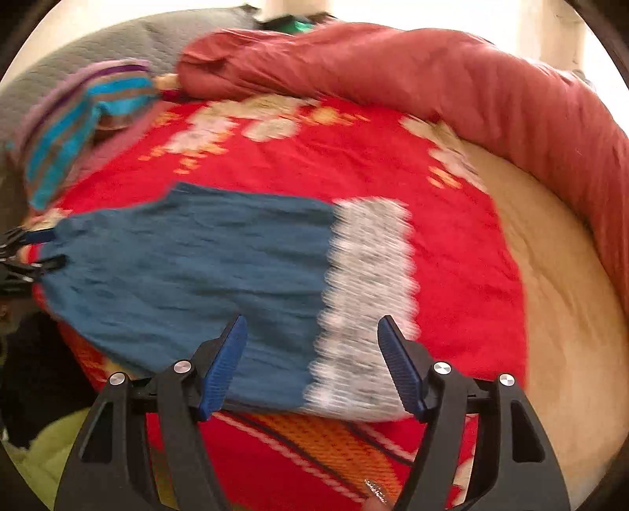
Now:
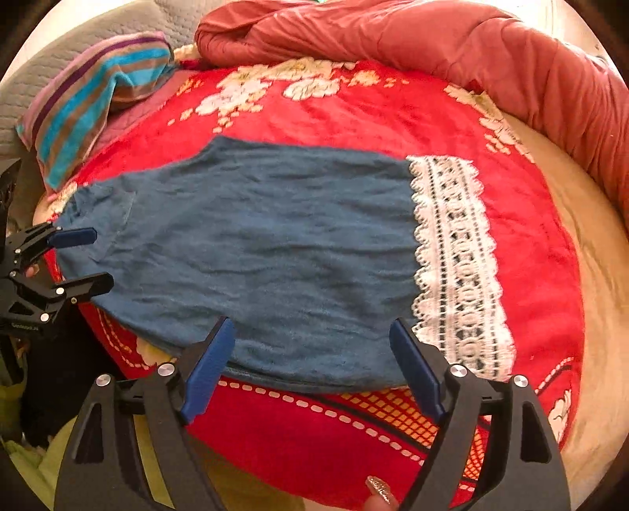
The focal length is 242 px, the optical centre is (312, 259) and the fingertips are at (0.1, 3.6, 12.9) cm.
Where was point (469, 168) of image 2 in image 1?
[398, 210]
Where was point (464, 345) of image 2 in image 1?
[362, 381]
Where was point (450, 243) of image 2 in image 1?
[361, 286]
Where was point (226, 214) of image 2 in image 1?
[177, 257]
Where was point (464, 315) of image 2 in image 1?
[363, 354]
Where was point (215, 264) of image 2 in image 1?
[164, 301]
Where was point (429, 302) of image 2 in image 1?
[331, 341]
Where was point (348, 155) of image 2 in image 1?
[286, 202]
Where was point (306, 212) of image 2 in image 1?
[241, 258]
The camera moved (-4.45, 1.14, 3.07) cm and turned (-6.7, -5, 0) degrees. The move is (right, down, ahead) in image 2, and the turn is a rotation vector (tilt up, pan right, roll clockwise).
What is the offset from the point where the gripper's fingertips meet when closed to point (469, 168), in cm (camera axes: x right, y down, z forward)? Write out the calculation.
In image 1: (398, 210)
Lens distortion: too large to triangulate
Depth by eye ≈ 18.3 cm
Right of the camera ≈ 14.9 cm
Down from the camera ≈ -8.6 cm
Offset = (right, down, depth) - fingertips = (14.9, -8.6, 18.3) - (0.1, 3.6, 12.9) = (14.8, -12.2, 5.4) cm
Between the fingers? no
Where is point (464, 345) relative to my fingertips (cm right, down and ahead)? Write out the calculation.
In image 1: (362, 381)
Lens distortion: too large to triangulate
Depth by eye ≈ 11.4 cm
Right of the camera ≈ 8.9 cm
Down from the camera ≈ 5.0 cm
Offset = (right, down, depth) - fingertips = (8.9, 5.0, 11.4) - (0.1, 3.6, 12.9) = (8.8, 1.4, -1.5) cm
Between the fingers? no
